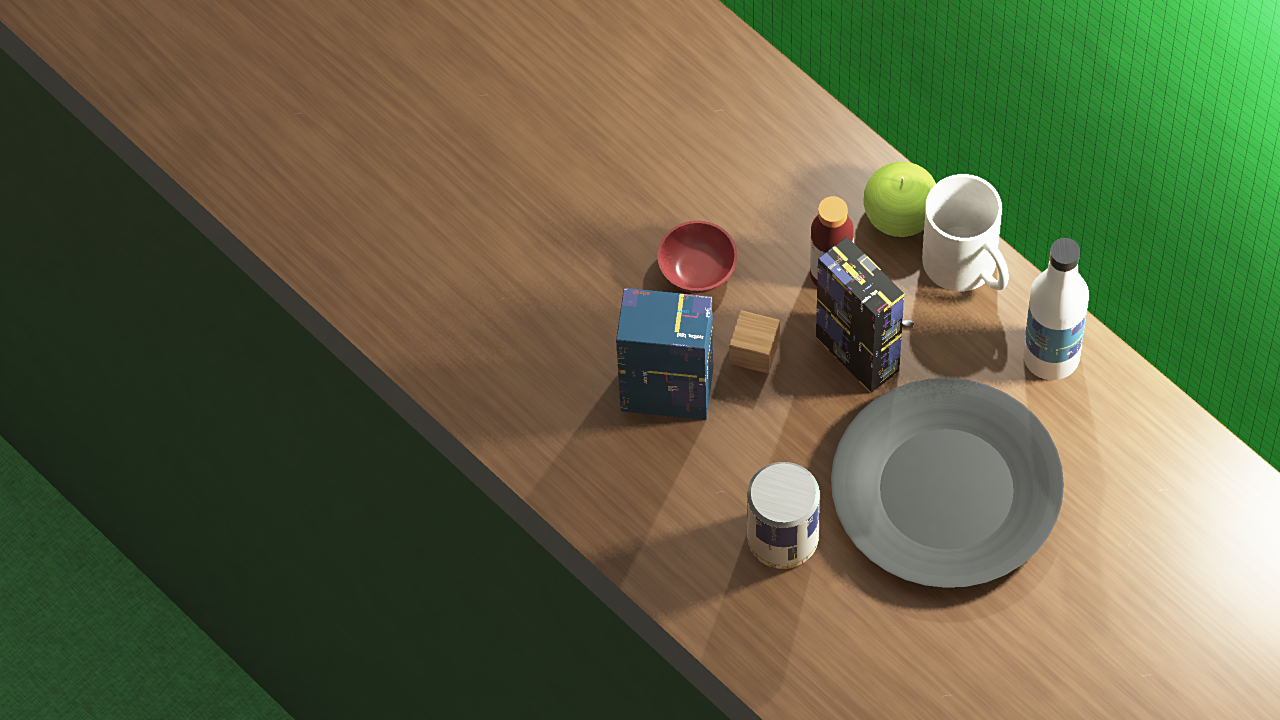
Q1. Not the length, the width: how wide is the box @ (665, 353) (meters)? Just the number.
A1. 0.10

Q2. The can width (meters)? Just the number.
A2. 0.07

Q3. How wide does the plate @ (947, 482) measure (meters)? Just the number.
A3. 0.24

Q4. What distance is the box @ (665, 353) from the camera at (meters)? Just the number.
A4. 4.47

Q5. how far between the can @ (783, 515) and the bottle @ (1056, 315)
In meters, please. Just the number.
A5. 0.35

